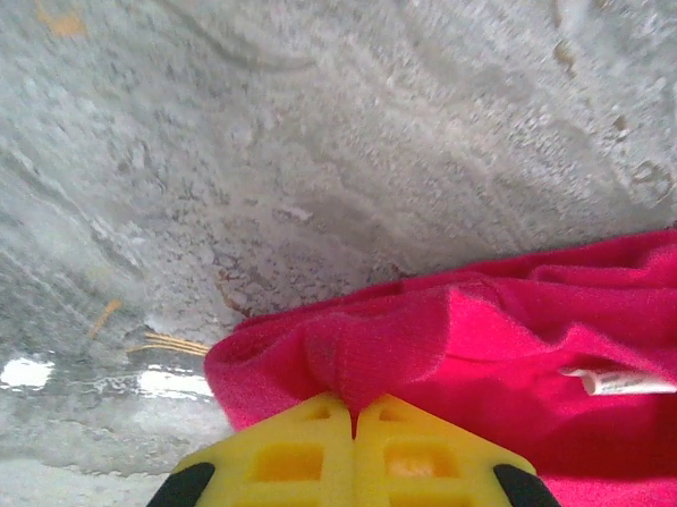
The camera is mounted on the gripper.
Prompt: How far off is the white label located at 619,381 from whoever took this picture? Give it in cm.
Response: About 13.2 cm.

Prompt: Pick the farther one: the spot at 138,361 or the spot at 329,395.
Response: The spot at 138,361.

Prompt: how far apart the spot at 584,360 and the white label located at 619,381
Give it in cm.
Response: About 1.1 cm.

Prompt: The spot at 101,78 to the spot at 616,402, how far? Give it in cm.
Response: About 17.7 cm.

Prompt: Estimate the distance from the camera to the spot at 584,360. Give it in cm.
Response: About 13.4 cm.

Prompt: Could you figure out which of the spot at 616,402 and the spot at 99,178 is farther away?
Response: The spot at 616,402.

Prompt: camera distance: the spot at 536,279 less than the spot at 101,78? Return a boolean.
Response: False

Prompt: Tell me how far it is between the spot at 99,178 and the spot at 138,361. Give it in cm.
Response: About 5.1 cm.

